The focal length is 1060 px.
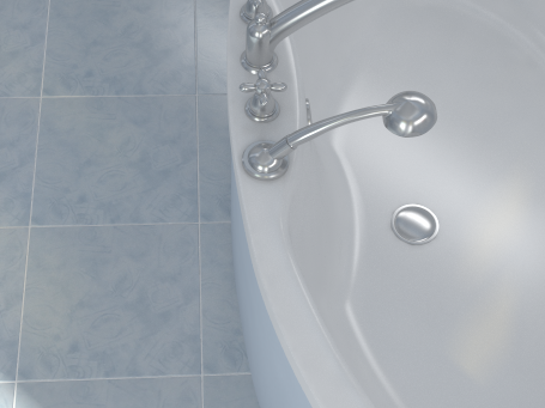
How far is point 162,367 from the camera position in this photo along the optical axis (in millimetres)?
1940

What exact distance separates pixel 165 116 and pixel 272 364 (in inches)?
30.5

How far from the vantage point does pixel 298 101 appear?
5.68ft

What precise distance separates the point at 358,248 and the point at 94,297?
0.52m

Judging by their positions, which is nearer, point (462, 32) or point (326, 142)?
point (326, 142)

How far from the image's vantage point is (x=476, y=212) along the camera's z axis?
2.13 meters

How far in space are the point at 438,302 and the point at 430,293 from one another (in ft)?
0.08

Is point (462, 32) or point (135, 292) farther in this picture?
point (462, 32)

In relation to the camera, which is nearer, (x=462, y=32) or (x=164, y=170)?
(x=164, y=170)

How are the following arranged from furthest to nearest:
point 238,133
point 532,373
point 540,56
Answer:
1. point 540,56
2. point 532,373
3. point 238,133

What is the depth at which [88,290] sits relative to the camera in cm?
202

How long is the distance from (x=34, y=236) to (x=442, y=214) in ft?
2.66

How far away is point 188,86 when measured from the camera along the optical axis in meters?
2.32

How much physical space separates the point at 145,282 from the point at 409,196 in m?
0.56

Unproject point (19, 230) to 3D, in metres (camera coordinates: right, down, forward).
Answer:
(-0.50, 0.05, 2.10)

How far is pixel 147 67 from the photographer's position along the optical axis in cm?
235

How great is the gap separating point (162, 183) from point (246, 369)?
0.45 m

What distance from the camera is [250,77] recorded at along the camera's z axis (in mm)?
1752

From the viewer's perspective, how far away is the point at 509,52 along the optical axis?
239cm

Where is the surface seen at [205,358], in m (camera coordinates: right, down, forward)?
(-0.12, 0.28, 1.95)

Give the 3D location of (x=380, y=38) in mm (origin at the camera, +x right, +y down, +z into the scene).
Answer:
(243, -372, 2391)

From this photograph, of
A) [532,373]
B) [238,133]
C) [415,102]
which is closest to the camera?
[415,102]

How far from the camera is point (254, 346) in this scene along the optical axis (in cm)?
182
